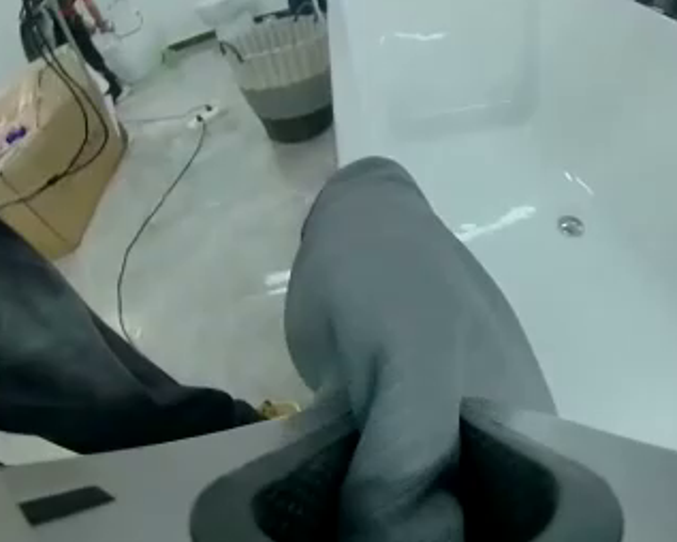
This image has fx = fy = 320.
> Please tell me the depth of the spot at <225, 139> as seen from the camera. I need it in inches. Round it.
57 inches
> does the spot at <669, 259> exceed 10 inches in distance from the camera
Yes
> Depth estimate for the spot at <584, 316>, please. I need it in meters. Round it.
0.55 meters
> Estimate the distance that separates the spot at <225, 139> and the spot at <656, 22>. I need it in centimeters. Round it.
160 centimeters
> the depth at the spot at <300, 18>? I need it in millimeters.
1089 millimeters
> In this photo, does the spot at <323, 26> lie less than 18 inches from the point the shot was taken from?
No
